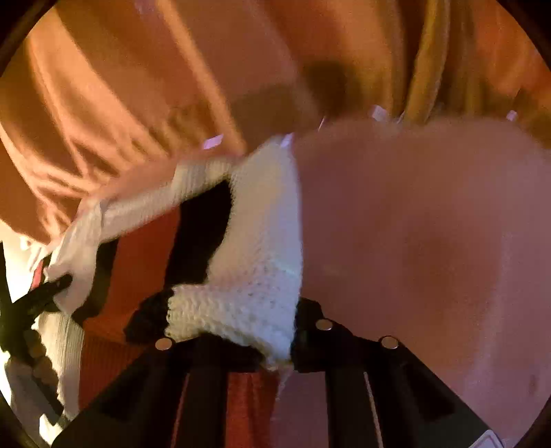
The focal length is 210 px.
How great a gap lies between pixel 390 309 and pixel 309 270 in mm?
60

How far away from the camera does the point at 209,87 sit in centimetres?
17.7

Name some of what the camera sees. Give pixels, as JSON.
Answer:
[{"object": "sweater", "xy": [255, 269]}]

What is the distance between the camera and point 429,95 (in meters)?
0.173

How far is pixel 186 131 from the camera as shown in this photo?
27.4cm

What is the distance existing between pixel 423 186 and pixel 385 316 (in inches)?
4.52

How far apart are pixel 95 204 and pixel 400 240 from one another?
47.8 cm

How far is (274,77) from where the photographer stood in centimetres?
18.5

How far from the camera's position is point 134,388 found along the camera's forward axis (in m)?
0.045

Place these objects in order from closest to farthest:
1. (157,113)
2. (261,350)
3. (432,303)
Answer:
(261,350) < (432,303) < (157,113)

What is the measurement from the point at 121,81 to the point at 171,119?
0.339 ft

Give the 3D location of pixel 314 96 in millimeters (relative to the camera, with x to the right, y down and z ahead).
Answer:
(49, -166, 219)

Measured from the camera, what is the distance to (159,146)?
28.9 cm

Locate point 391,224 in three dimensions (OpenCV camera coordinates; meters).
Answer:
(0.086, -0.005, 0.139)

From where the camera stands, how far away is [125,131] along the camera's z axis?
0.248 m

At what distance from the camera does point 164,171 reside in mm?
269

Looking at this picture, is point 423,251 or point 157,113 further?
point 157,113

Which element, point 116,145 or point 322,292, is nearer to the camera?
point 322,292
